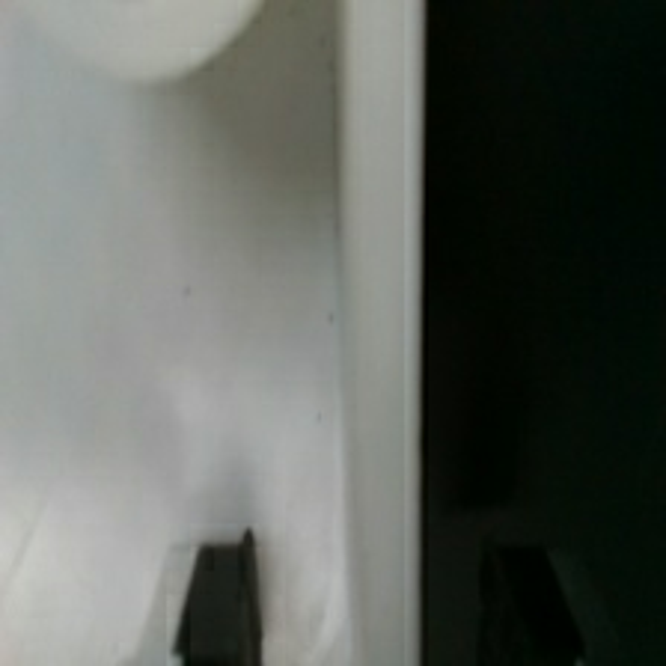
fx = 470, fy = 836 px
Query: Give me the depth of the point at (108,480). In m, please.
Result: 0.08 m or so.
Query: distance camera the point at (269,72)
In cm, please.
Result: About 7 cm.
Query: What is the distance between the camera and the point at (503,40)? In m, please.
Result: Its depth is about 0.07 m.
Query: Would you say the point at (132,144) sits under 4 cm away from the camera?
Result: nope
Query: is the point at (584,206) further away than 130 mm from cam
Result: nope
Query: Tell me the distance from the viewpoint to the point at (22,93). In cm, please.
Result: Roughly 7 cm.
